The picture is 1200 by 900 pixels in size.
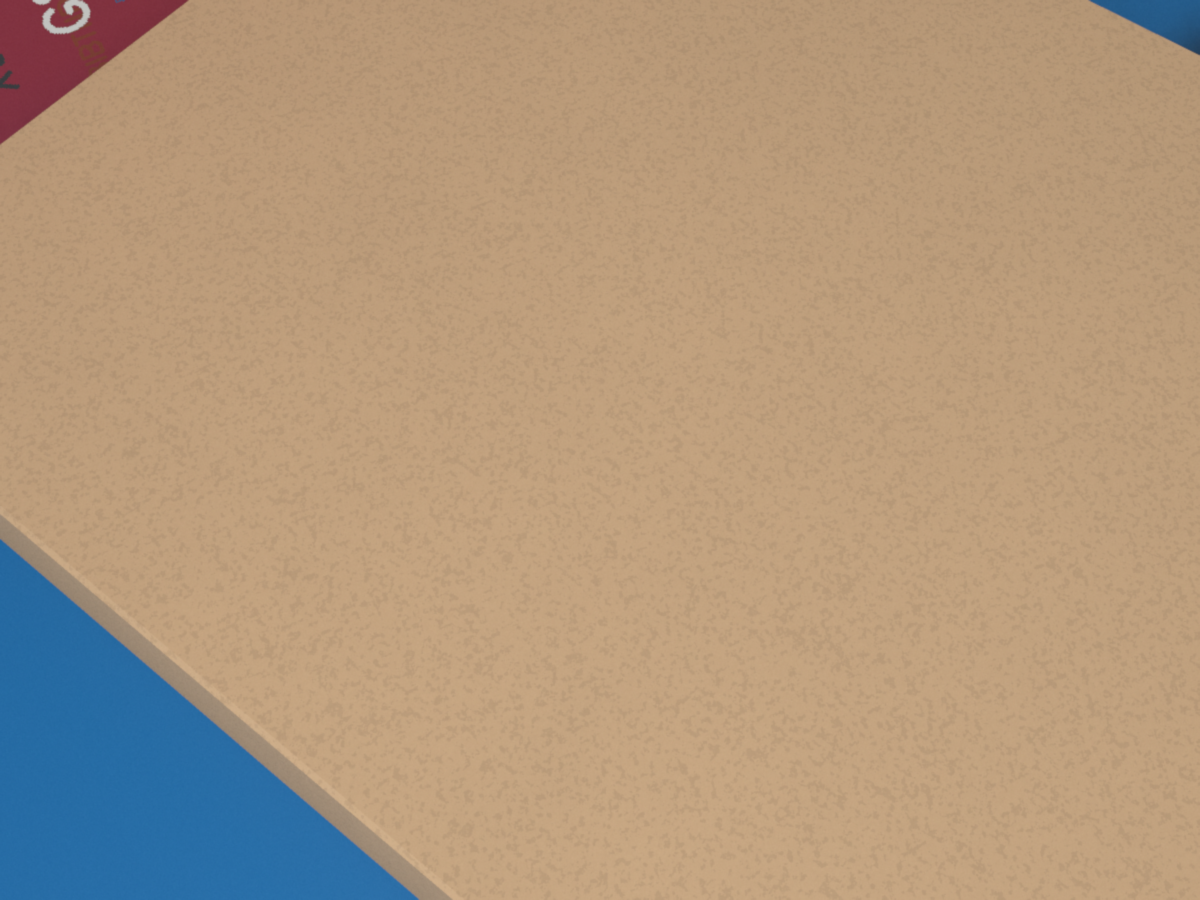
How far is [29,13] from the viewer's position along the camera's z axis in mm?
272

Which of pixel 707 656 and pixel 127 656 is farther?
pixel 127 656

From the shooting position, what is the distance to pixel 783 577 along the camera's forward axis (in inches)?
6.49

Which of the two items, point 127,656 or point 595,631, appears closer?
point 595,631

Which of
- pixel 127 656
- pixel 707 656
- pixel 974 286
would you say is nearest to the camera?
pixel 707 656

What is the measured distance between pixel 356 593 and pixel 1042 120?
13.2 centimetres

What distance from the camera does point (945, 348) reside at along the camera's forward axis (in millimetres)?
182

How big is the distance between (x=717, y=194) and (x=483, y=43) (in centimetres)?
4.9

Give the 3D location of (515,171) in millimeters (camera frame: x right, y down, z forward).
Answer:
(-13, -44, 196)

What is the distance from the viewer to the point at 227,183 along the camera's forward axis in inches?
7.66

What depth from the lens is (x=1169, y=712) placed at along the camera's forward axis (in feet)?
0.52

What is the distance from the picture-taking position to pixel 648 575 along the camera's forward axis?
0.17m

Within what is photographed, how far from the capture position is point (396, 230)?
0.626 feet

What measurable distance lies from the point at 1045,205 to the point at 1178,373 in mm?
34

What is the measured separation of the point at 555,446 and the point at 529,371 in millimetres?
13

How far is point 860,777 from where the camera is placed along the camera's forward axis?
0.15 metres

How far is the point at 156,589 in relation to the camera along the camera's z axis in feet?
0.54

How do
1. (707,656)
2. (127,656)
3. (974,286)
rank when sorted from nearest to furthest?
1. (707,656)
2. (974,286)
3. (127,656)

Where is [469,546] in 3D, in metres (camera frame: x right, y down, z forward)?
(-0.017, 0.013, 0.167)

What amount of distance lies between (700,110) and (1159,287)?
0.249 ft

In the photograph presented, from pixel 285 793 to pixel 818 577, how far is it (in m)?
0.11

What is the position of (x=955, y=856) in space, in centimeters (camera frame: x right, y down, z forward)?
(4.2, 4.8, 14.9)
